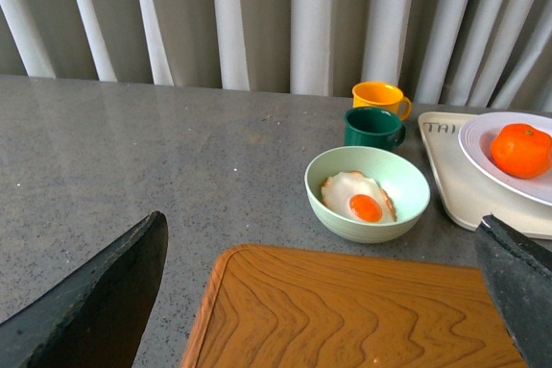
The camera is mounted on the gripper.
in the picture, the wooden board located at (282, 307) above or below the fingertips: below
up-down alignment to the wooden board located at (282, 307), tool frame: 21.4 cm down
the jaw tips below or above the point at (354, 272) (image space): above
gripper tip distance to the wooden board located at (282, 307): 25.3 cm
